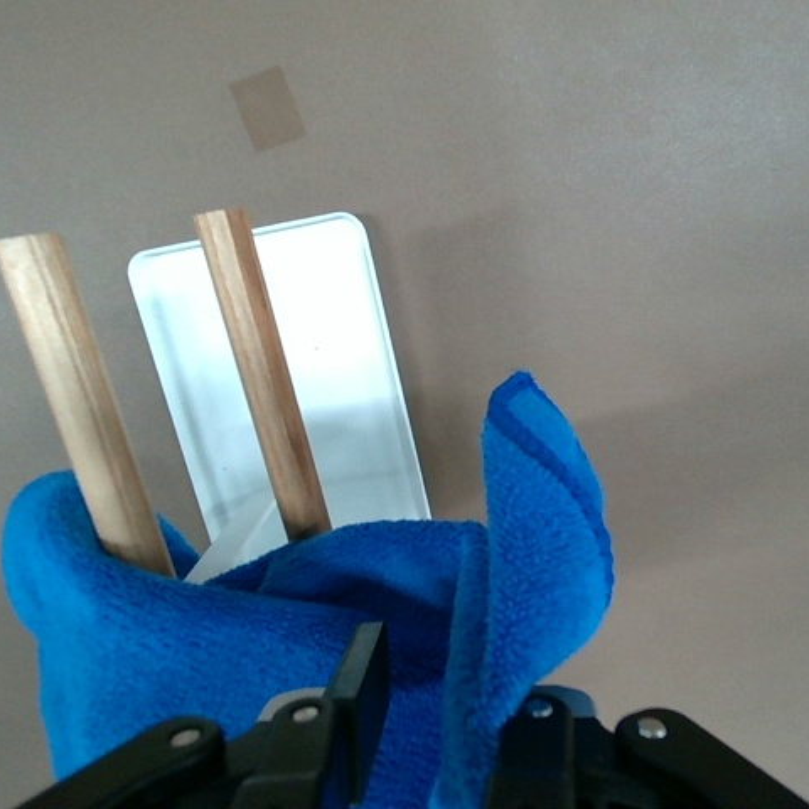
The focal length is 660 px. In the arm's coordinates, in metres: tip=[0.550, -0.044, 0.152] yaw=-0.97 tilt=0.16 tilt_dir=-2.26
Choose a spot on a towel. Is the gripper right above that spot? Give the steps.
Towel: pixel (105, 639)
Where the gripper would land: (441, 658)
Offset right in the picture: about -0.082 m
Offset up in the picture: about 0.010 m
Picture right, in the arm's axes = (cos(yaw), sin(yaw)) = (cos(-0.97), sin(-0.97)) = (0.565, -0.825)
Picture up, in the arm's axes = (-sin(yaw), cos(yaw)) = (0.825, 0.565)
Move = offset right * picture right + offset up * picture up = -0.082 * (0.565, -0.825) + 0.010 * (0.825, 0.565) = (-0.038, 0.073) m
Goal = tip + move = (0.550, -0.044) + (-0.038, 0.073) = (0.512, 0.029) m
Length of the move = sqrt((-0.038)^2 + 0.073^2) = 0.082 m
Lined up (within 0.02 m)? 0.082 >= 0.02, so no
